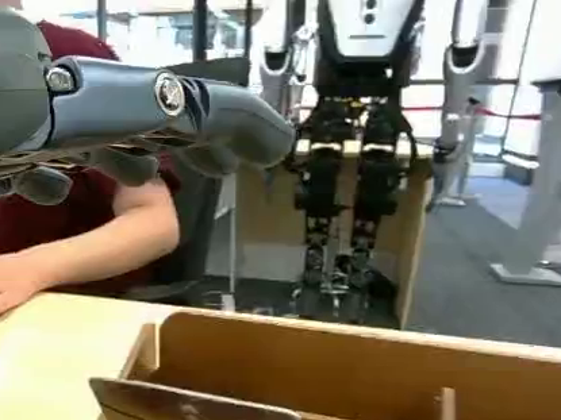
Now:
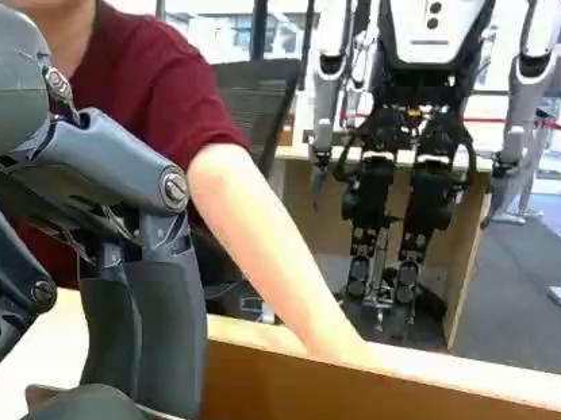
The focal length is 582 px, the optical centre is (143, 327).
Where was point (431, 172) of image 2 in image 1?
[377, 160]
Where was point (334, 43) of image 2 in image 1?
[277, 40]
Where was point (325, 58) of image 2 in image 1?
[269, 54]
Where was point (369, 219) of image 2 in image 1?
[320, 209]
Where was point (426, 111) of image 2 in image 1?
[367, 102]
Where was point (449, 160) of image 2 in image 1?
[392, 148]
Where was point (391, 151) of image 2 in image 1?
[338, 142]
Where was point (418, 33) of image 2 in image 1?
[356, 28]
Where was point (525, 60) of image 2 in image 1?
[456, 50]
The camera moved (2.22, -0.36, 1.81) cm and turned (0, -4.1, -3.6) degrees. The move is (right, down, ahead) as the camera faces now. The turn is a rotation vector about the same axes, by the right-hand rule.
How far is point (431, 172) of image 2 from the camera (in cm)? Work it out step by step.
Same point in image 1: (377, 160)
Lens distortion: small
Corrected for the turn = (377, 160) rotated by (0, 4.1, 3.6) degrees = (437, 171)
Parallax in x = 437 - 431 = 6 px, too small to triangulate
Depth ~ 166.8 cm
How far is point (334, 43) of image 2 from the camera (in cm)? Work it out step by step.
Same point in image 1: (277, 40)
Lens distortion: small
Corrected for the turn = (277, 40) rotated by (0, 4.1, 3.6) degrees = (340, 45)
Parallax in x = 340 - 334 = 6 px, too small to triangulate
Depth ~ 160.4 cm
